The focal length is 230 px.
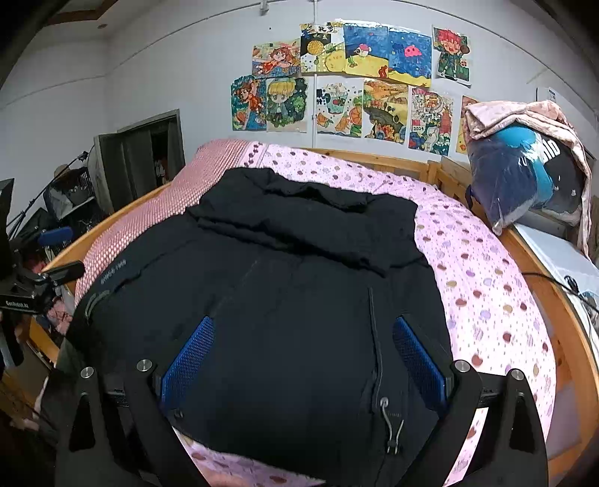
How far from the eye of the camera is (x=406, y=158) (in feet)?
3.678

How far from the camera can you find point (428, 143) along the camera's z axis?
1035 millimetres

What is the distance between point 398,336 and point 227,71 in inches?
62.18

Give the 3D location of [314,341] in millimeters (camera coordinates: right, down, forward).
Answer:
(14, 95, 240)

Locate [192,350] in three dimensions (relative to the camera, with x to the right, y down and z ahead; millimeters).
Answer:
(-46, 41, 85)

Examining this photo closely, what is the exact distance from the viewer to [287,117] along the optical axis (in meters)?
1.153

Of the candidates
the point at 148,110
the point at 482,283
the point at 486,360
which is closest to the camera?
the point at 486,360

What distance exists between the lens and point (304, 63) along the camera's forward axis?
0.943 metres

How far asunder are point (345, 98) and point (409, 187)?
71.5 cm

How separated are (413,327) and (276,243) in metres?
0.308

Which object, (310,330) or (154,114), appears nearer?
(310,330)

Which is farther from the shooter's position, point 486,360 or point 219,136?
point 219,136

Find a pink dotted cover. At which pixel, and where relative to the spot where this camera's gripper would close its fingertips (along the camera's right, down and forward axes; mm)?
(486, 292), offset (318, 28, 169)

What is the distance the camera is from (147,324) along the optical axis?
24.1 cm

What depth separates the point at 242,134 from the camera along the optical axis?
1272 mm

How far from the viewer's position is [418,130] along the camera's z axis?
3.319 feet

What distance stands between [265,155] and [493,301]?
0.725m

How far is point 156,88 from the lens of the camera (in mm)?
1154
